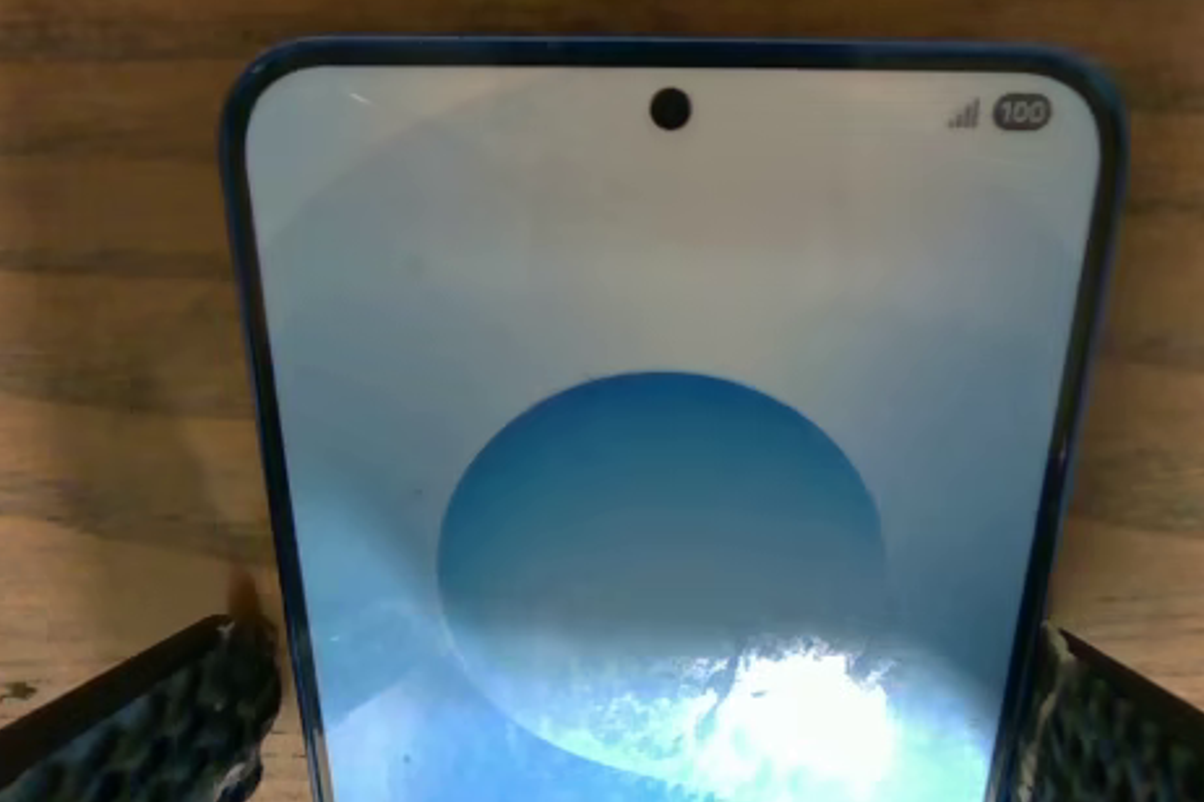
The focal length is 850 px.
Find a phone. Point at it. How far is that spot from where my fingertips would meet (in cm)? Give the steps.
Where the fingertips would meet: at (628, 675), depth ≈ 9.5 cm
Phone: at (668, 282), depth ≈ 7.4 cm
Ahead = object depth − fingertip depth = 7.4 − 9.5 = -2.1 cm
Right of the fingertips ≈ 0.4 cm
Down from the fingertips ≈ -4.2 cm
Straight-line distance = √(ahead² + right² + down²) = √((-2.1)² + 0.4² + (-4.2)²) = 4.7 cm
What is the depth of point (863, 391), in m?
0.078
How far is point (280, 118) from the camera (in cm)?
7.2
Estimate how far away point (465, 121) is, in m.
0.071
